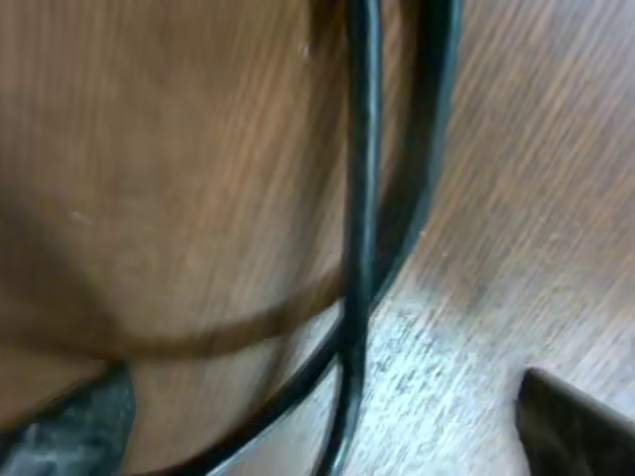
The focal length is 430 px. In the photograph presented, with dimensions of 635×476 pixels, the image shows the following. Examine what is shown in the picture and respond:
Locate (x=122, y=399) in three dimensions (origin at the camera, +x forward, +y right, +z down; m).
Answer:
(0.090, -0.041, 0.034)

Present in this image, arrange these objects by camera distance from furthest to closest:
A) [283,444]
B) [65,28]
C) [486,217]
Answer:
1. [283,444]
2. [486,217]
3. [65,28]

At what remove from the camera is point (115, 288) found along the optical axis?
92mm

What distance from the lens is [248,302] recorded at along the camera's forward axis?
0.096 m

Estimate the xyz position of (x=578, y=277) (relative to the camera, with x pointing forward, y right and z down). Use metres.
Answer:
(0.100, 0.063, 0.009)

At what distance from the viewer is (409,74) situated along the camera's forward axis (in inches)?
2.99

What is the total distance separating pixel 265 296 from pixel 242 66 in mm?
48

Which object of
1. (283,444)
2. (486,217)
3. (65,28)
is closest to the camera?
(65,28)

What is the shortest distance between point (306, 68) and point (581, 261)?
0.077m

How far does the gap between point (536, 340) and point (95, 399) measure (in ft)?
0.335

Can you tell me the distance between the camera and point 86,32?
69 millimetres

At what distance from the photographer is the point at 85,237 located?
3.39 inches

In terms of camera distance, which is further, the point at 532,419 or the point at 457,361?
the point at 457,361

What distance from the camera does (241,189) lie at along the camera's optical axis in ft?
0.275

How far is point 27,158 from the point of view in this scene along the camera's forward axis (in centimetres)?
7.8

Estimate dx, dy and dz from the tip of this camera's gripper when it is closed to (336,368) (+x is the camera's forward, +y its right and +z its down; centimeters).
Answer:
(1.2, 0.3, -0.2)

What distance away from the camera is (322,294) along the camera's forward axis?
0.097 m

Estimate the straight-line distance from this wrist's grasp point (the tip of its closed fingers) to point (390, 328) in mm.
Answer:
22

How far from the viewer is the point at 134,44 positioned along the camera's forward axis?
7.0cm

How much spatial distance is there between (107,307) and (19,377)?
31mm

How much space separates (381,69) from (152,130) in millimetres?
42

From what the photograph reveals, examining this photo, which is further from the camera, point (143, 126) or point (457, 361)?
point (457, 361)

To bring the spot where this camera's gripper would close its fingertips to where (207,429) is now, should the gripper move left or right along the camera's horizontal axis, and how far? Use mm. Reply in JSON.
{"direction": "left", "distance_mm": 32}

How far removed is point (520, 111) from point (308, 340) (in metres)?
0.067

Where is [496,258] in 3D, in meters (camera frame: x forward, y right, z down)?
(0.096, 0.041, 0.005)

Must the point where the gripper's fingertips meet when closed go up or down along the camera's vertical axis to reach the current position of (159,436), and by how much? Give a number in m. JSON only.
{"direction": "down", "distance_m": 0.019}
